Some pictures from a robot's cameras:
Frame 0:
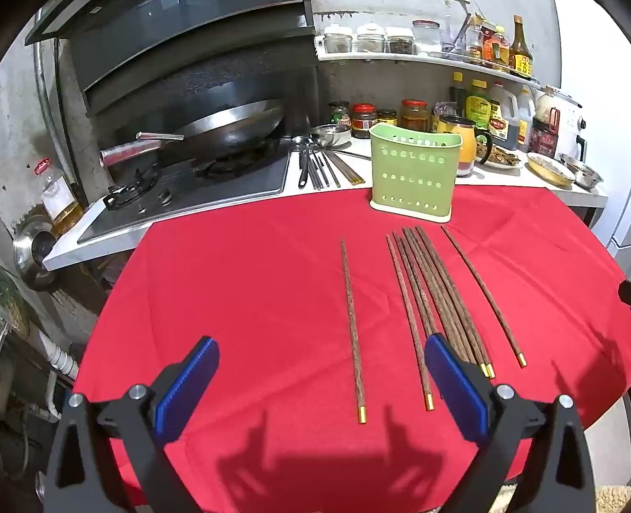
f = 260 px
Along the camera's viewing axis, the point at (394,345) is nine inches out.
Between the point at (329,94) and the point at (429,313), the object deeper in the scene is the point at (329,94).
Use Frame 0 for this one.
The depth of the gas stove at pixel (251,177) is twenty-three inches.
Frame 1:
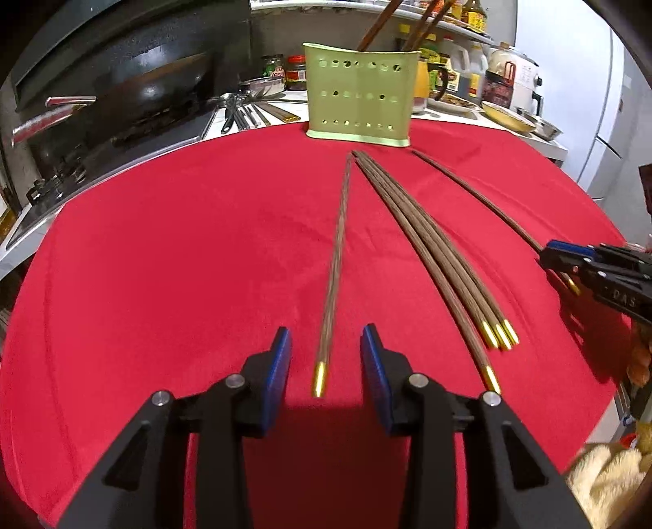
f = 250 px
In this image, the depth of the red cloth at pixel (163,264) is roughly six inches.
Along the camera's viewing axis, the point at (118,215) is eight inches out.
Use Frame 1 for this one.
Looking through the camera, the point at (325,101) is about ten inches away.
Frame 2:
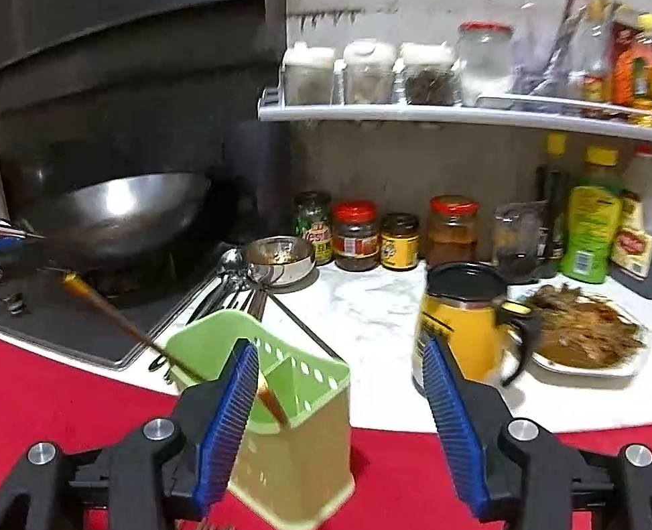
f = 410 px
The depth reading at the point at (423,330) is sixteen inches.
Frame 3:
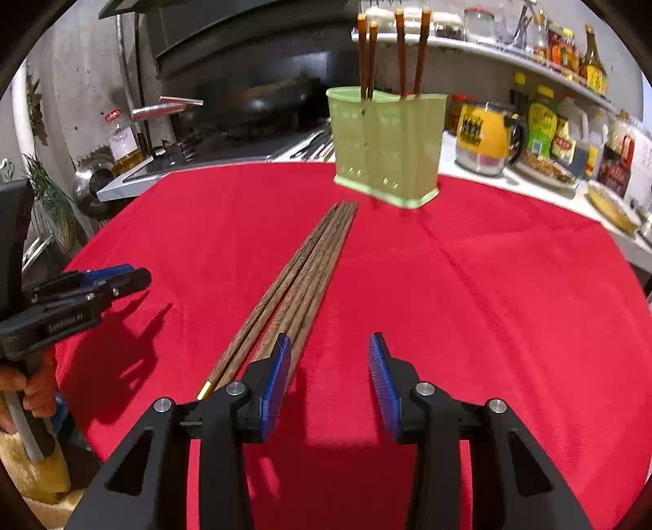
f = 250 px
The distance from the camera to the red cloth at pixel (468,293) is seven inches.
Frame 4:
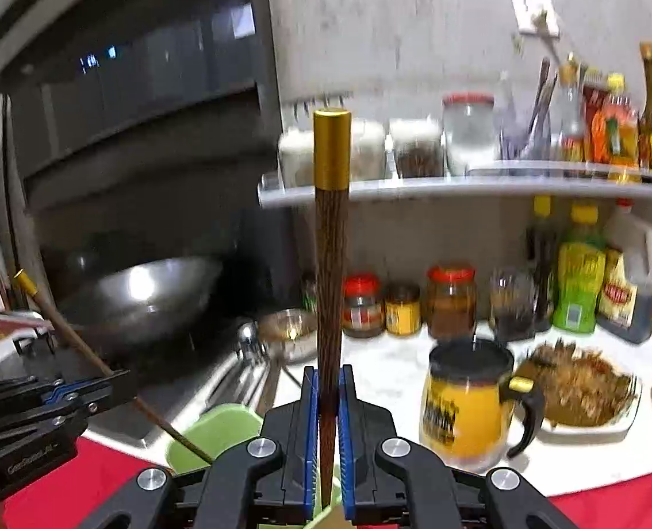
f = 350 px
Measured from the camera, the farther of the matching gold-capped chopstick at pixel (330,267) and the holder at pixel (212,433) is the holder.
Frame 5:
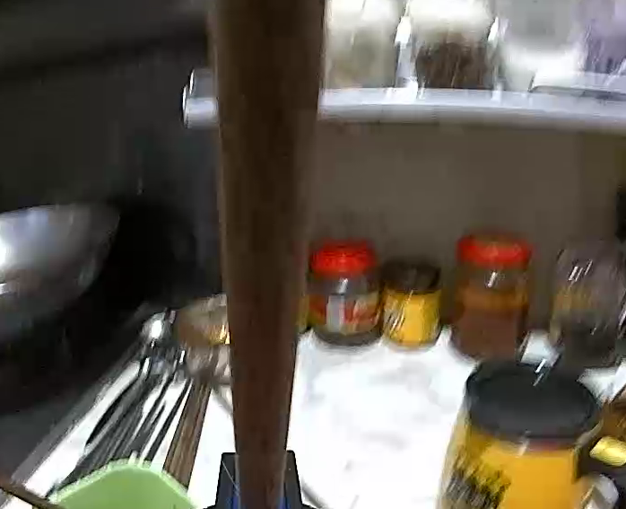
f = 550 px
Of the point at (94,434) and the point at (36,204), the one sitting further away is the point at (36,204).
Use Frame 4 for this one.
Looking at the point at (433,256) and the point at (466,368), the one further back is the point at (433,256).
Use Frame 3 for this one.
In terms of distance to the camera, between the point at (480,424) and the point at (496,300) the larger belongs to the point at (496,300).
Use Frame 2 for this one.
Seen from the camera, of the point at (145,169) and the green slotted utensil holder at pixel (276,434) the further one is the point at (145,169).
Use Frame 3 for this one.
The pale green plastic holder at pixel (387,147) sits ten inches from the camera.
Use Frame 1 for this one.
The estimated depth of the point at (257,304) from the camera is six inches.
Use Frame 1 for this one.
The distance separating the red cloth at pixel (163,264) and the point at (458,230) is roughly nine inches.
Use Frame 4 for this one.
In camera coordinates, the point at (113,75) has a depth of twenty-four inches.
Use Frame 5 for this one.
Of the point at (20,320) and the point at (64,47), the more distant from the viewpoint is the point at (64,47).
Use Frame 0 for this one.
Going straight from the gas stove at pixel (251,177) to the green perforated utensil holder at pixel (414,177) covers fifteen inches.
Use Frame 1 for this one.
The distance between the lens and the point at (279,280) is six inches.
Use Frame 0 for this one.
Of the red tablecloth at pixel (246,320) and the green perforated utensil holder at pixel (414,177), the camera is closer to the red tablecloth.
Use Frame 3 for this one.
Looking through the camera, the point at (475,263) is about eight inches away.
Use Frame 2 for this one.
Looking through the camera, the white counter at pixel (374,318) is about twenty-three inches away.
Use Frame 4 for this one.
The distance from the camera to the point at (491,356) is twelve inches.
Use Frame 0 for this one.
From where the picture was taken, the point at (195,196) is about twenty-two inches away.
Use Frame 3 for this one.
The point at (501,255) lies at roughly eight inches from the camera.
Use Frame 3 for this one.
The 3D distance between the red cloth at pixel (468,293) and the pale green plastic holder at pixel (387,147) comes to seven inches.
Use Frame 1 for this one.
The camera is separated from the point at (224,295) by six inches.
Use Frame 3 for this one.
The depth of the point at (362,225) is ten inches.
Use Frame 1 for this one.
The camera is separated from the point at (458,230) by seven inches.
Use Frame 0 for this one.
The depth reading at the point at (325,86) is twenty-eight inches.
